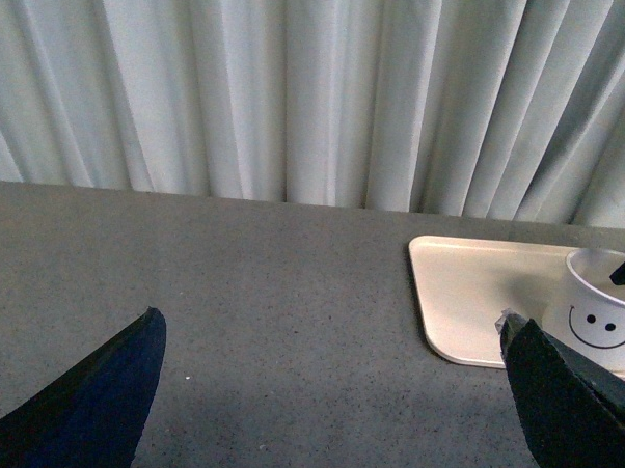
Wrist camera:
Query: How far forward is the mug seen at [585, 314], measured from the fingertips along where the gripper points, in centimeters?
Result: That'd be 20.8 cm.
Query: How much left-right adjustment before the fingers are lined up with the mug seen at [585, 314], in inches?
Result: Best guess: 10.1 in to the right.
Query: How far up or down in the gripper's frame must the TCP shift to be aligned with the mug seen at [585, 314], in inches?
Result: Shift 6.9 in down.
